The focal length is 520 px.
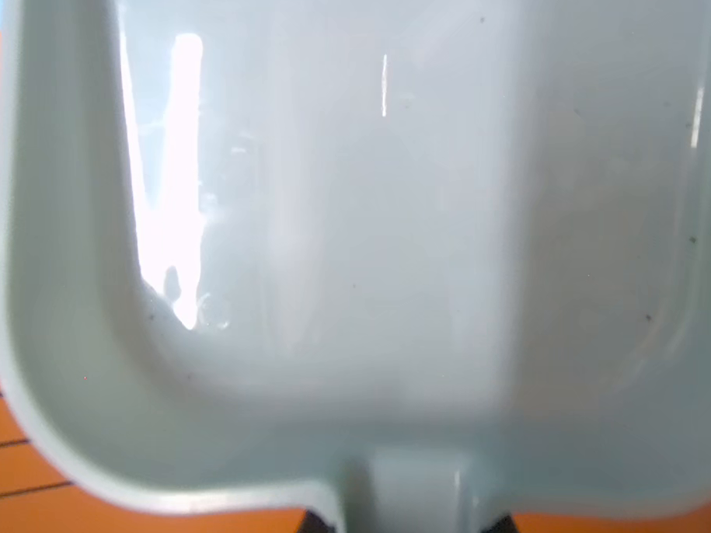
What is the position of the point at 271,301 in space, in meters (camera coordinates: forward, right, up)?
(0.101, -0.015, -0.005)

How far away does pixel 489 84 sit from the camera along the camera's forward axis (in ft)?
0.30

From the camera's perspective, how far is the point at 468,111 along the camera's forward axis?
0.09 metres

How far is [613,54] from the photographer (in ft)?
0.29

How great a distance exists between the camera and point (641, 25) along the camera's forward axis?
0.09 m

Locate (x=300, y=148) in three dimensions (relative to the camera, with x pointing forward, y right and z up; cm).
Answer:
(9.5, -1.0, 2.1)

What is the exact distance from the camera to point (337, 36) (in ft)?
0.30

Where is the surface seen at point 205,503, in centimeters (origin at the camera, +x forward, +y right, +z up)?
(7.6, -1.9, -2.9)

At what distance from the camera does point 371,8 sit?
90 millimetres

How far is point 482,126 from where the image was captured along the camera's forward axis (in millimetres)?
92

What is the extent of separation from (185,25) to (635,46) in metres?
0.08

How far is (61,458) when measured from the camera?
0.08 meters

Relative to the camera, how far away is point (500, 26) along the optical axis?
0.290ft
